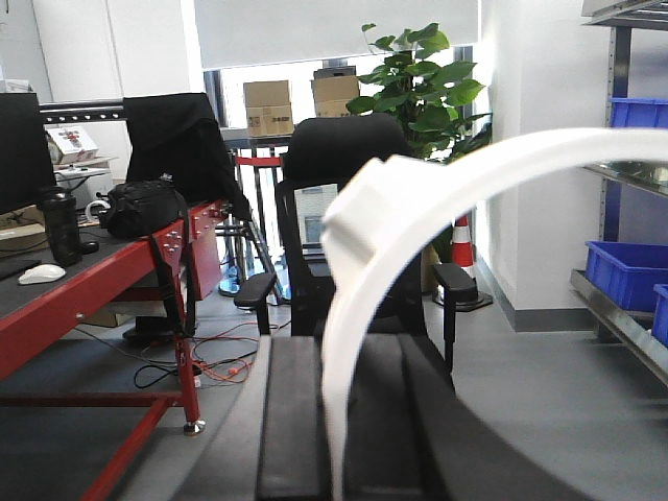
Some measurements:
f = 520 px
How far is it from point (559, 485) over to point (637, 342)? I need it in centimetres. 178.4
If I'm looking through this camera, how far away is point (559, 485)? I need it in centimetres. 6.4
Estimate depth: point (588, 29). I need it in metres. 1.929
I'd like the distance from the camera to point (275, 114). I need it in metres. 2.655
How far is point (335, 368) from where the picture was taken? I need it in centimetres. 8.3
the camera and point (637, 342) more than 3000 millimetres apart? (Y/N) N.
